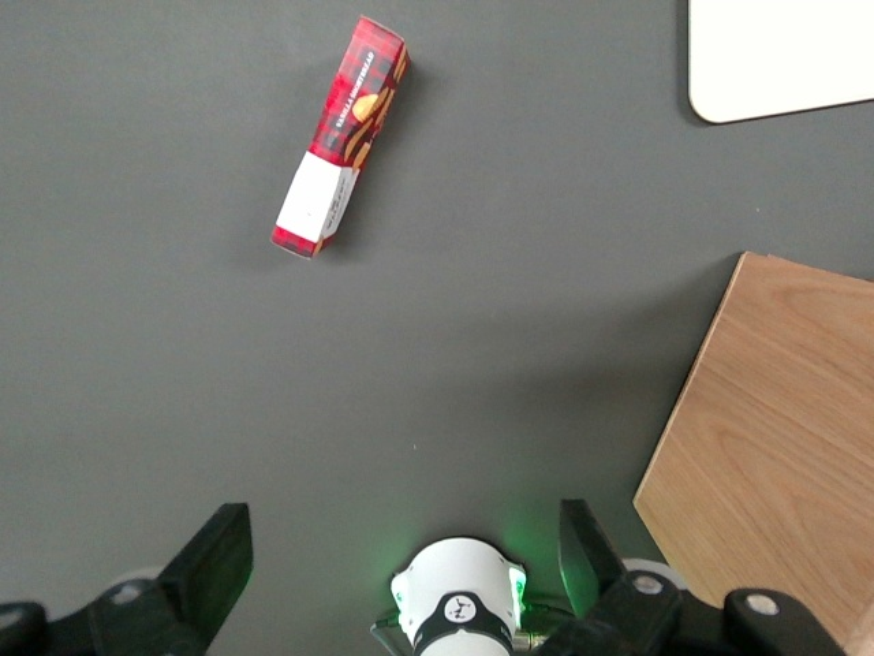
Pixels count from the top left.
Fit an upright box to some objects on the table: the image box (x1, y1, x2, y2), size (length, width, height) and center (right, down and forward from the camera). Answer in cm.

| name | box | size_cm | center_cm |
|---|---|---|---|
| red shortbread cookie box | [272, 16, 410, 258] | [20.8, 5.1, 10.4] | [-8.9, -17.6, 51.7] |

